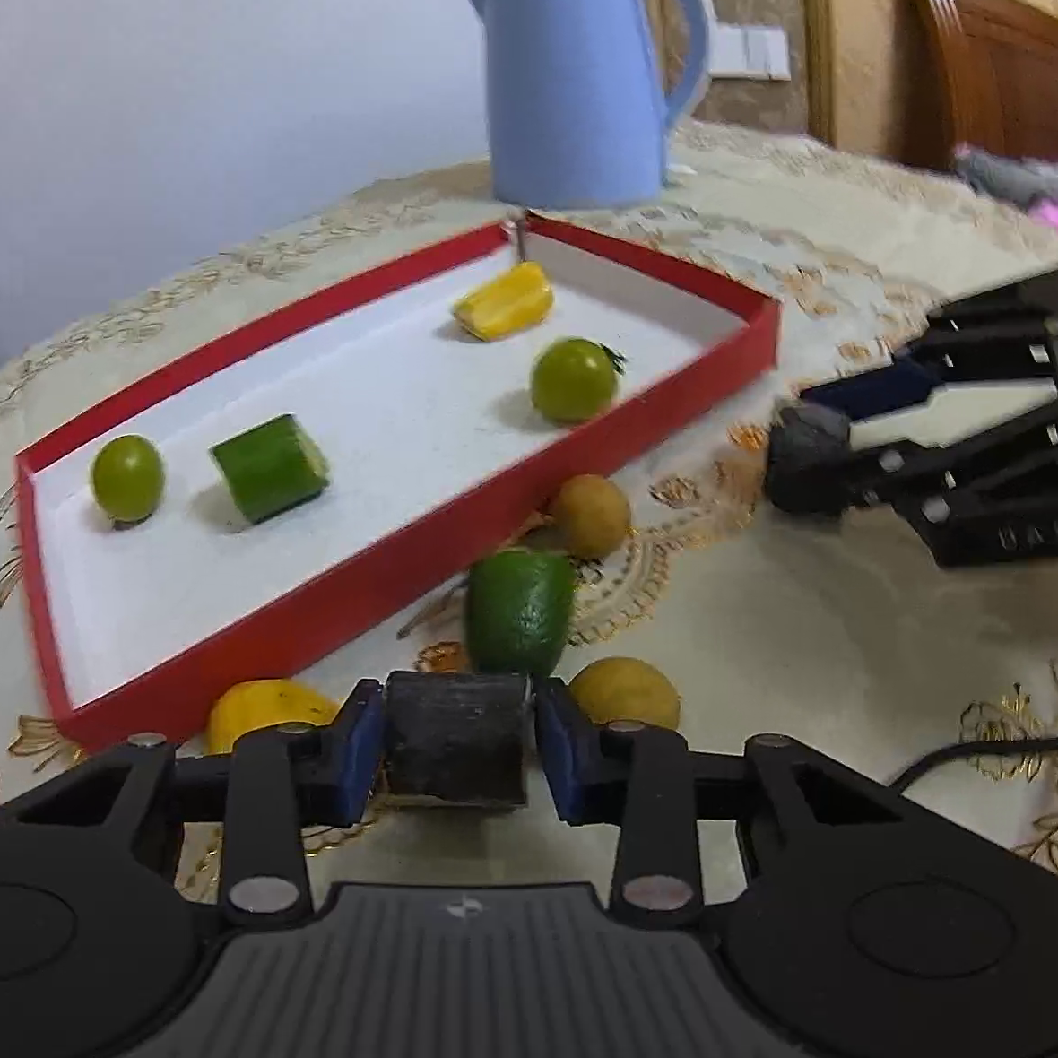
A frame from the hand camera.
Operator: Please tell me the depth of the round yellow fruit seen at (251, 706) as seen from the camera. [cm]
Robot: 16.4 centimetres
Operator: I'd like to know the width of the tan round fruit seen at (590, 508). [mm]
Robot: 24 millimetres
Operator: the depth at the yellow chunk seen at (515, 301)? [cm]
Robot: 32.0 centimetres
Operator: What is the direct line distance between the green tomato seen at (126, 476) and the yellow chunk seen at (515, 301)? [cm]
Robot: 20.0 centimetres
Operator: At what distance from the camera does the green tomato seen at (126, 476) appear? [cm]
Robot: 24.7 centimetres
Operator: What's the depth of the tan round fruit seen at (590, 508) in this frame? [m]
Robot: 0.207 metres
